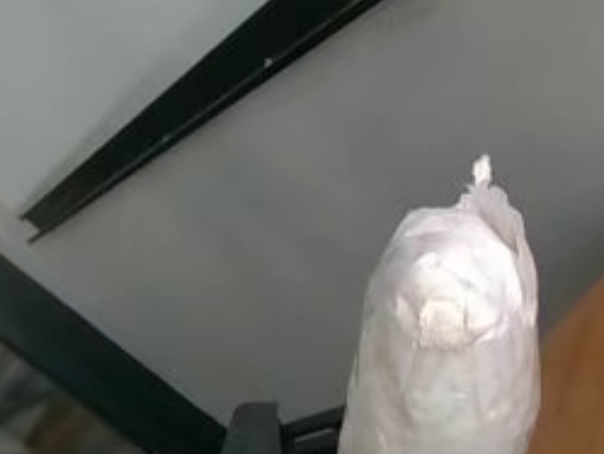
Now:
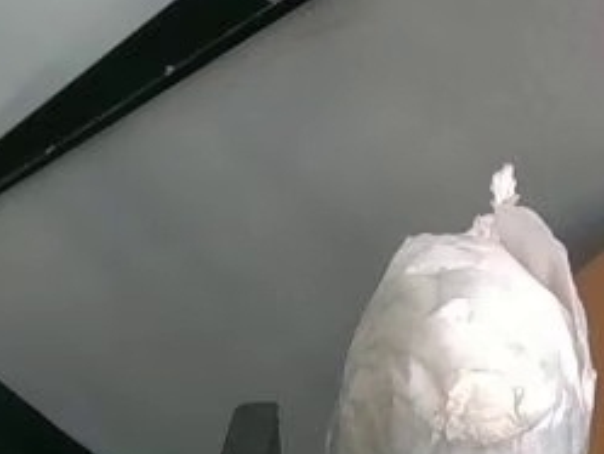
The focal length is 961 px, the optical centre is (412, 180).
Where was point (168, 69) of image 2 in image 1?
[267, 62]
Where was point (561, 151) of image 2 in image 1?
out of view
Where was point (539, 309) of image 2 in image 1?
[490, 256]
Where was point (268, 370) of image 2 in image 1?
hidden
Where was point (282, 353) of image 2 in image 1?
hidden
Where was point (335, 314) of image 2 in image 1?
hidden
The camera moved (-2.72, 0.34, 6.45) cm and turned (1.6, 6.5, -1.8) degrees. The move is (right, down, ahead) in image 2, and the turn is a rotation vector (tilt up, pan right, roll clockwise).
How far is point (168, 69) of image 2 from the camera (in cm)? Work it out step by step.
Same point in image 1: (267, 62)
Lens distortion: small
Without the rotation = (267, 62) rotated by (-1.6, -6.5, 1.8) degrees = (157, 80)
Parallax in x = 157 - 168 = -11 px
Pixels from centre = 157 - 412 = -255 px
Depth = (focal length * move right - pixels from centre * move ahead) / parallax = (961 * (-2.72) - (-255) * 6.45) / (-11) = (-2613.92 - (-1644.75)) / (-11) = -969.17 / (-11) = 88.1 cm
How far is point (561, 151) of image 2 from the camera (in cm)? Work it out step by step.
Same point in image 1: out of view, so can't triangulate
Estimated depth ≈ 72.8 cm
